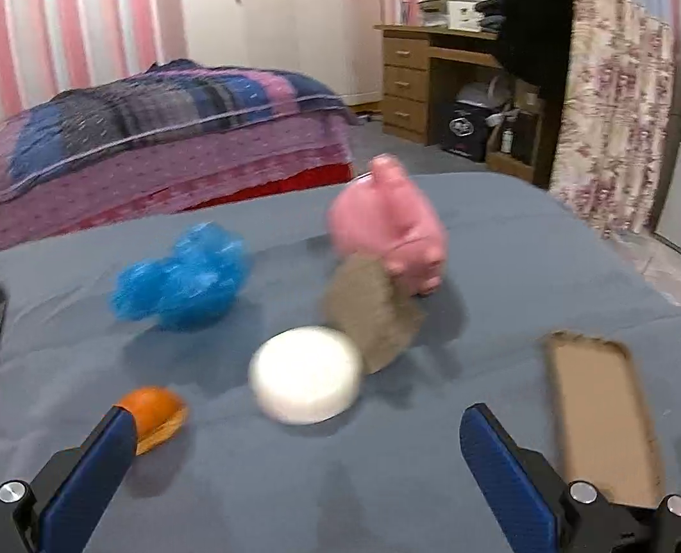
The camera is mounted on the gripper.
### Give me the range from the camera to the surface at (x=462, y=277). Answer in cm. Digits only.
31.0

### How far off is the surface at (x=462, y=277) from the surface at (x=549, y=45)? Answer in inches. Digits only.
61.2

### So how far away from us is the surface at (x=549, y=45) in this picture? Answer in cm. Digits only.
126.0

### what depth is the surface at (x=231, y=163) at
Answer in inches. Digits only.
43.2

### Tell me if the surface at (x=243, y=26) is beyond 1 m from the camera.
yes

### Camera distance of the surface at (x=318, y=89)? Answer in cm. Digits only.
118.5

